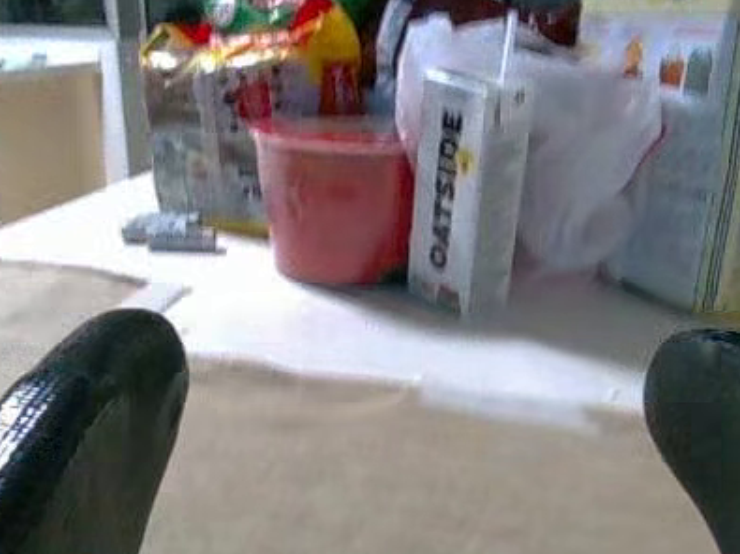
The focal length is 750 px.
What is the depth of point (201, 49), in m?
0.538
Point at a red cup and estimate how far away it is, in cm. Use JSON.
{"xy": [334, 201], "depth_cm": 40.4}
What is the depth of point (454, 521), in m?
0.227
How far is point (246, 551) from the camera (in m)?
0.211
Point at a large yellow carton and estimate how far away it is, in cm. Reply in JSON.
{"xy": [737, 87], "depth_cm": 34.5}
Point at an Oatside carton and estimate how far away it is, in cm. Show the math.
Pixel: (463, 189)
Edge pixels: (455, 311), (479, 76)
Size in pixels = sqrt((479 - 455)^2 + (311 - 76)^2) = 236 px
Actual size ≈ 11.7 cm
Depth = focal length * actual size / size in pixels = 750 * 11.7 / 236 = 37.2 cm
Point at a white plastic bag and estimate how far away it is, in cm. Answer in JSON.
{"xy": [579, 146], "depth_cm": 36.5}
